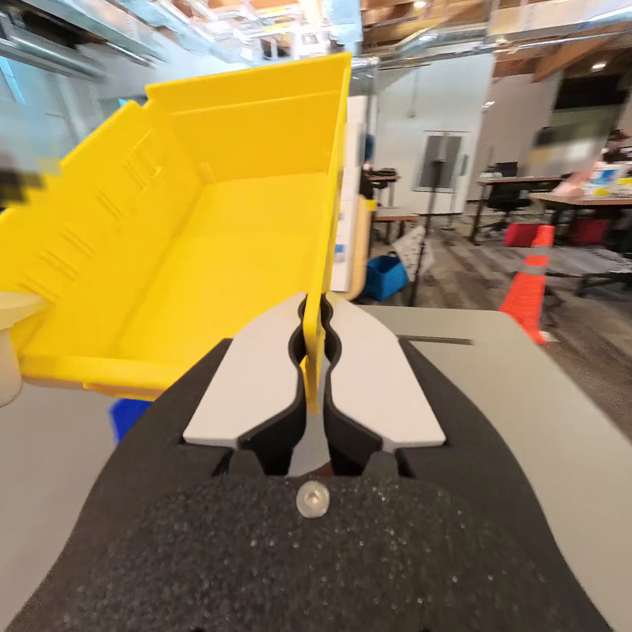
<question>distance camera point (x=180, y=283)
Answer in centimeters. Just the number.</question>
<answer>25.4</answer>
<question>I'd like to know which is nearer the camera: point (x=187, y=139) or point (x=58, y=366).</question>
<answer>point (x=58, y=366)</answer>
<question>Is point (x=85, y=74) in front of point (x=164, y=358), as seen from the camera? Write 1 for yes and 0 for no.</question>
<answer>0</answer>
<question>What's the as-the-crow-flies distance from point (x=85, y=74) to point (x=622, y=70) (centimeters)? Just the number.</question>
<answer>948.4</answer>
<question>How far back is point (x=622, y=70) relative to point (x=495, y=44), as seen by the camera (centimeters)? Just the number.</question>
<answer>66.5</answer>
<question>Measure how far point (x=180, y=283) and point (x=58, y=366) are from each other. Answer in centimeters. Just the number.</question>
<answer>11.8</answer>
